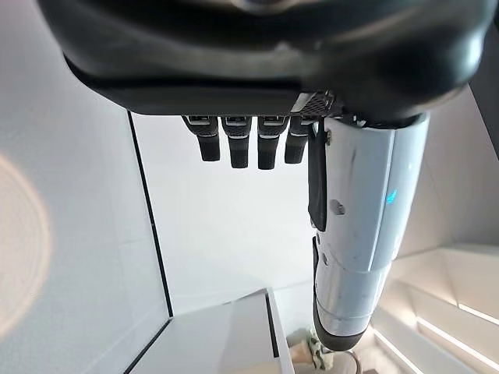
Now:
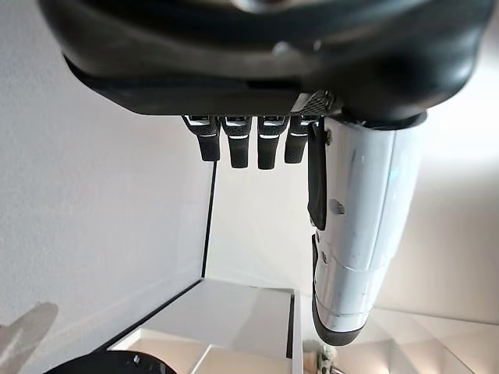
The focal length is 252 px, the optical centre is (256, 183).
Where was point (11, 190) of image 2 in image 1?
out of view
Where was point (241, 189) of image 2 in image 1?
[182, 211]
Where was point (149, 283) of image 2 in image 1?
[105, 347]
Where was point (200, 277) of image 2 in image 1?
[168, 317]
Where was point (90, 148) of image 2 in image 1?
out of view
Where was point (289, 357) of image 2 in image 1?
[277, 356]
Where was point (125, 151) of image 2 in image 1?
[23, 208]
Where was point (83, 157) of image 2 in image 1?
out of view
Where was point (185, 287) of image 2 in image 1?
[152, 334]
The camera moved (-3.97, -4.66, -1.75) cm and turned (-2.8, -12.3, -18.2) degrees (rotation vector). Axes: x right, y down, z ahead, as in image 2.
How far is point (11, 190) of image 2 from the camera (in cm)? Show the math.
Match in image 1: out of view, so can't triangulate
Estimated depth ~ 57.6 cm
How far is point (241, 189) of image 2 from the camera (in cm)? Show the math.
Match in image 1: (182, 211)
Lens distortion: small
Without the rotation = (182, 211) rotated by (2.8, 12.3, 18.2) degrees = (234, 183)
Shift in x = 234 - 241 = -7 px, too small to triangulate
Estimated depth ~ 180.1 cm
